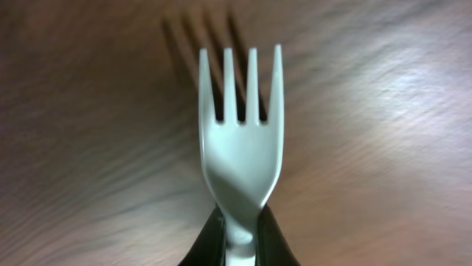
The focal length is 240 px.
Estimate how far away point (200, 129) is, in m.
0.072
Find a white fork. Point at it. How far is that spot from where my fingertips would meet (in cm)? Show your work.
Where the fingertips would meet: at (233, 220), depth ≈ 9.5 cm
White fork: at (241, 146), depth ≈ 7.3 cm
Ahead = object depth − fingertip depth = 7.3 − 9.5 = -2.2 cm
Right of the fingertips ≈ 0.3 cm
Down from the fingertips ≈ -3.0 cm
Straight-line distance = √(ahead² + right² + down²) = √((-2.2)² + 0.3² + (-3.0)²) = 3.7 cm
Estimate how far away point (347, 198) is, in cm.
9.1
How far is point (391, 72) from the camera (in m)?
0.066
